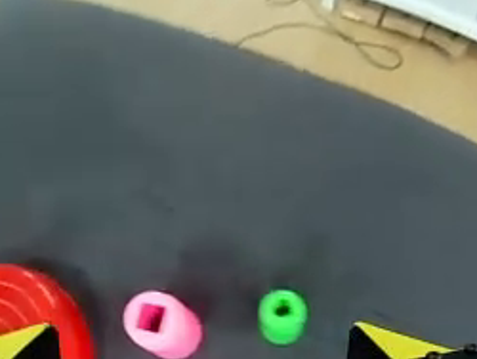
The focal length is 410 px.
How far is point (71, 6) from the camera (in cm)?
51.7
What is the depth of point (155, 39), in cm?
43.9
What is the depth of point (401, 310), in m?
0.258
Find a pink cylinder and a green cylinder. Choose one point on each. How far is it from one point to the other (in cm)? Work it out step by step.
Pink cylinder: at (159, 321), depth ≈ 24.2 cm
Green cylinder: at (283, 308), depth ≈ 23.0 cm
Gap across the image ≈ 7.6 cm
Depth gap = 24.2 − 23.0 = 1.2 cm
Distance = √(gap across the image² + depth gap²) = √(7.6² + 1.2²) = 7.7 cm
